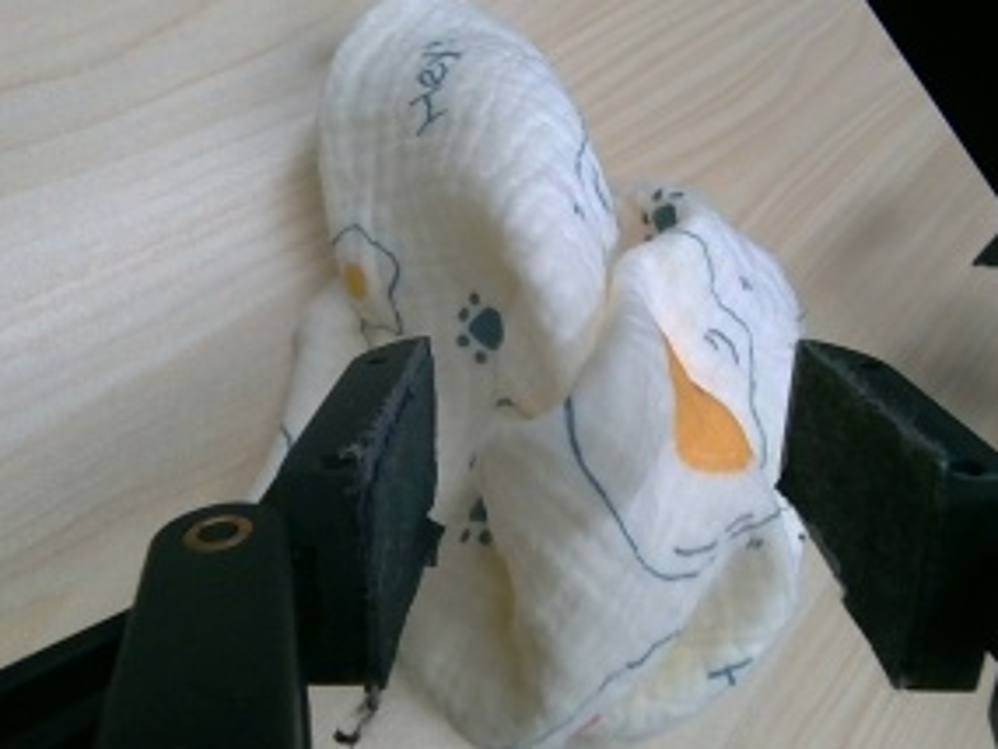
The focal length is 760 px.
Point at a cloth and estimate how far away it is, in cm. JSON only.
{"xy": [604, 313], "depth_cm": 14.3}
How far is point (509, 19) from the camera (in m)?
0.275
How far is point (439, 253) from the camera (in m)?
0.177
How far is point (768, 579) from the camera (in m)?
0.159
